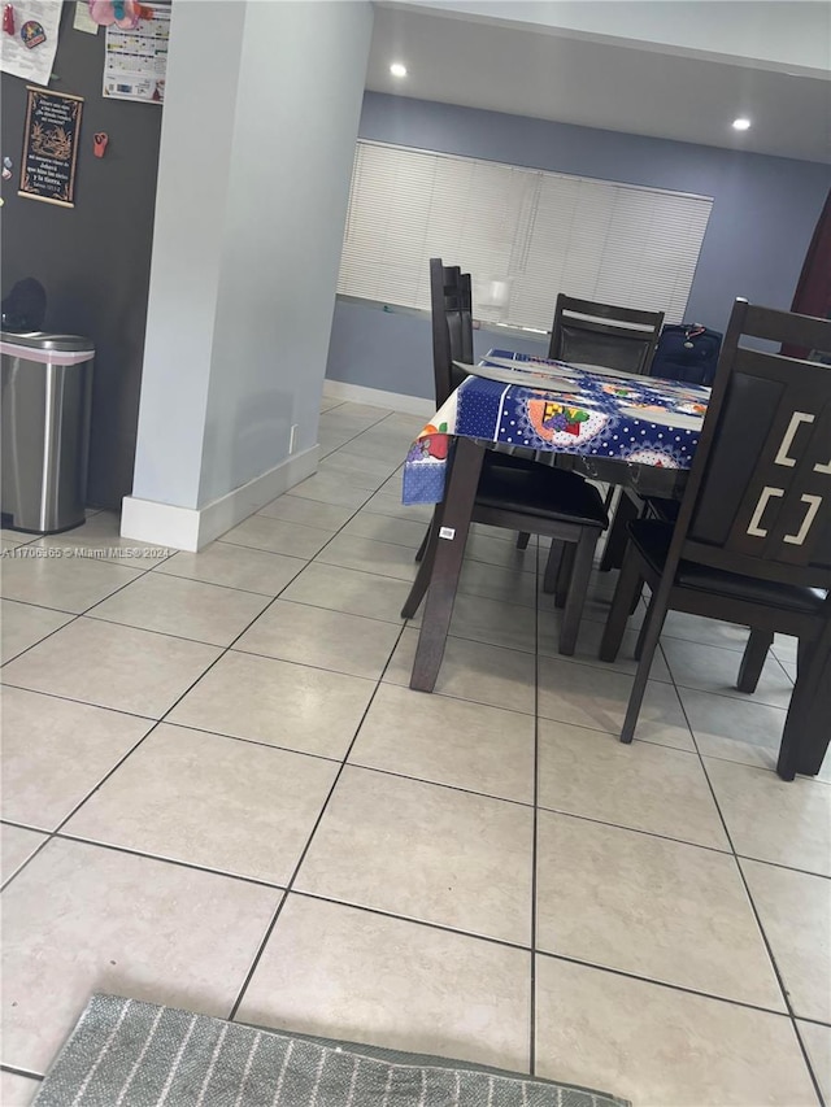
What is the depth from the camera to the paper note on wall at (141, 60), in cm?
242.4
